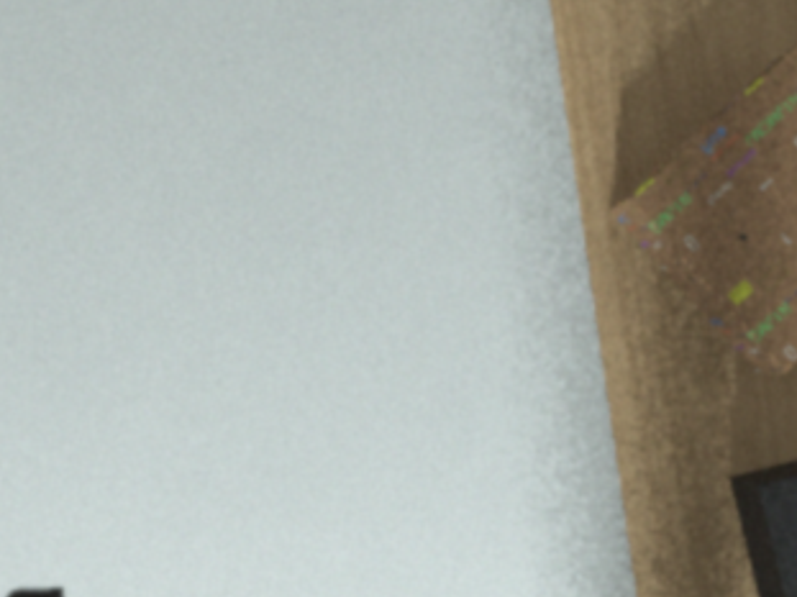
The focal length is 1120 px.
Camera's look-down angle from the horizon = 86 degrees
